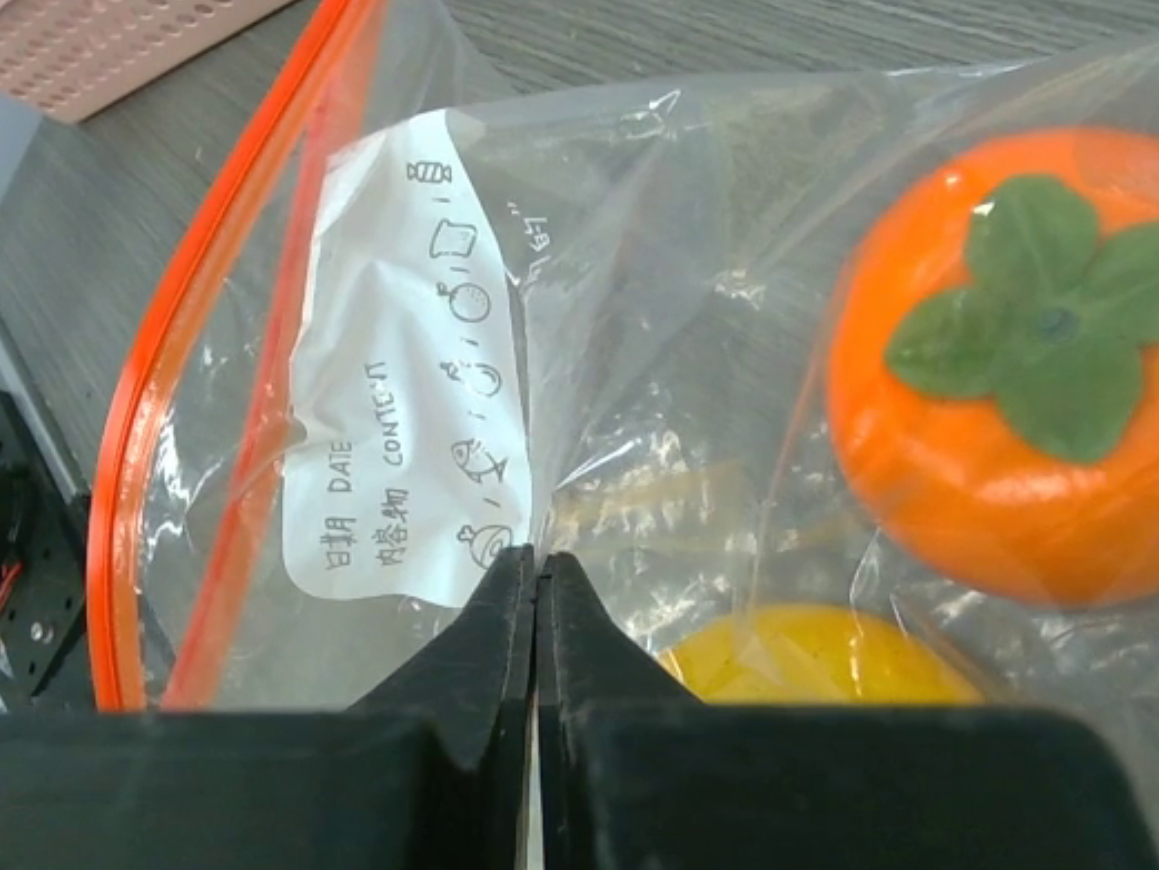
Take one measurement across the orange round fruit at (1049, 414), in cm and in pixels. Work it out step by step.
Physical size ≈ 9.0 cm
Edge pixels: (1049, 130), (1049, 604)
Apparent size = 604 - 130 = 474 px
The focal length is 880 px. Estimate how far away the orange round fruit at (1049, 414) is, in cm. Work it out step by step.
Distance = focal length · physical size / apparent size = 880 · 9.0 / 474 = 16.7 cm
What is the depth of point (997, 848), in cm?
3.1
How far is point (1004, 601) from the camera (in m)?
0.179
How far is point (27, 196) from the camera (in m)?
0.573
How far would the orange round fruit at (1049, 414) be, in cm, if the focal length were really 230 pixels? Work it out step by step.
Distance = focal length · physical size / apparent size = 230 · 9.0 / 474 = 4.4 cm
